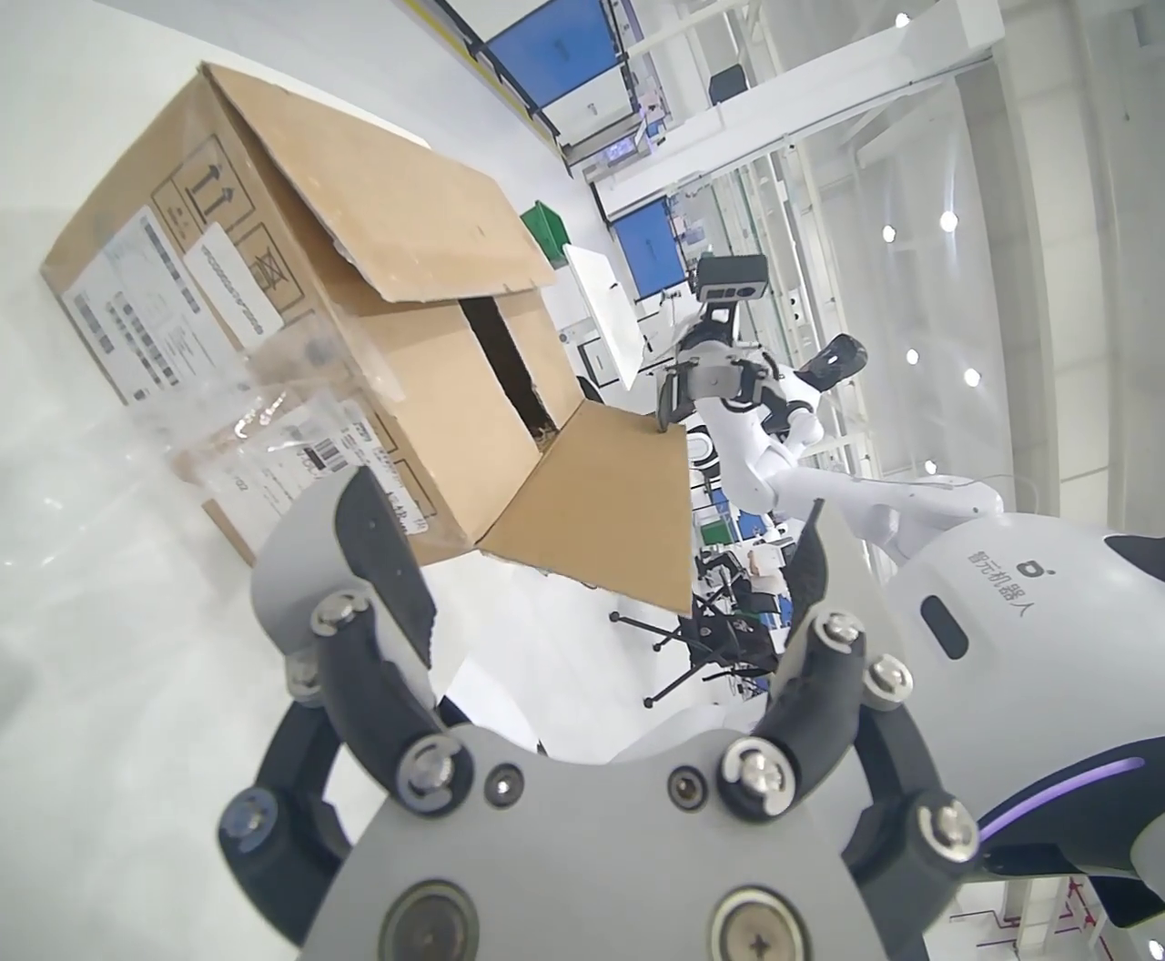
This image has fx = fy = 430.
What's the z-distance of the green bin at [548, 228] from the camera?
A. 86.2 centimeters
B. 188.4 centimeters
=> B.
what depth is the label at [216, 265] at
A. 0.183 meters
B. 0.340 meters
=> A.
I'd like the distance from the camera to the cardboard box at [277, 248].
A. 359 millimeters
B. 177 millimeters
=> B.
